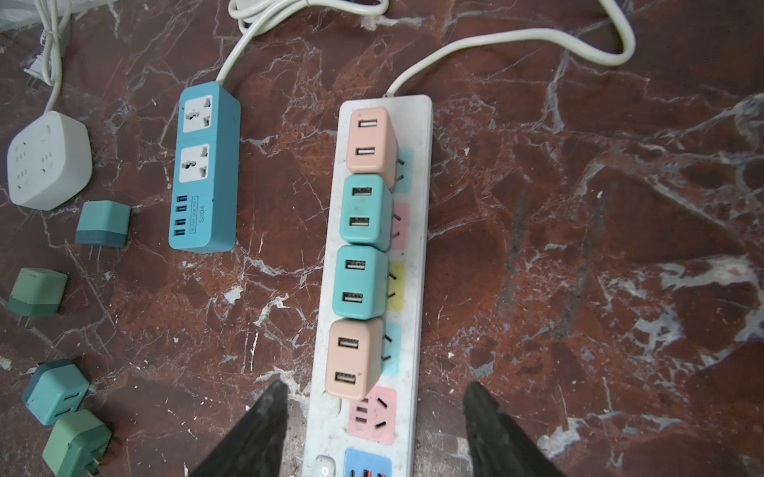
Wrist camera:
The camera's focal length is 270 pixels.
Prompt: Given that the white square socket block near <197, 120> won't move, must the plug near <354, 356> go left or right to reach it?
Response: left

Prompt: The long white power strip stays where it is. Does the white square socket block near <197, 120> need to be moved left or right to reach it?
Response: right

Prompt: hey, quick one: if someone slid the plug over to the white square socket block near <197, 120>, would it be getting closer to the camera or farther from it?
Response: farther

Prompt: Down or up — which way should the gripper shift in the frame to approach the long white power strip?
Response: down

Prompt: When the white square socket block near <197, 120> is moved to the long white power strip, is the motion up or down in the image?
Response: down

